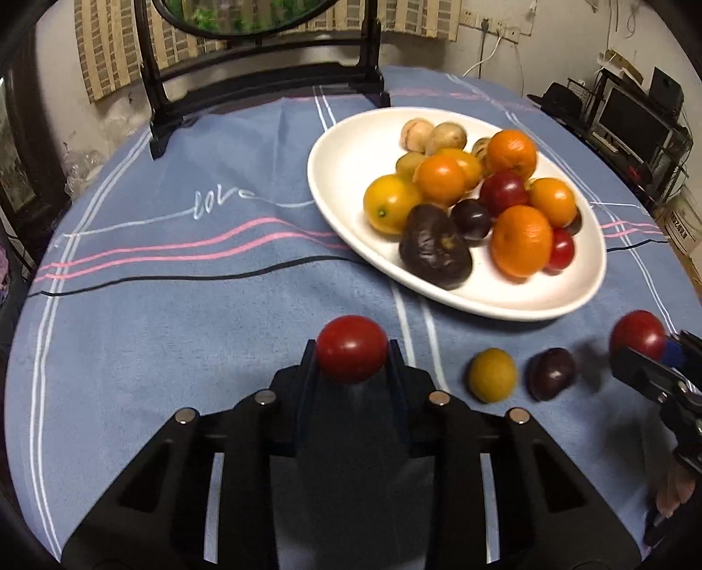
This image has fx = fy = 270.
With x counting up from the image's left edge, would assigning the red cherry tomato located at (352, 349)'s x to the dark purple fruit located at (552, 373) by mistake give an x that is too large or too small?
Too small
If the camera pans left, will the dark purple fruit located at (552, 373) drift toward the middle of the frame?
No
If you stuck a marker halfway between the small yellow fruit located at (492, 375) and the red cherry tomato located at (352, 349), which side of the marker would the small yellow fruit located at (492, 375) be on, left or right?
Right
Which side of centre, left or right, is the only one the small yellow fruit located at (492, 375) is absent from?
Left
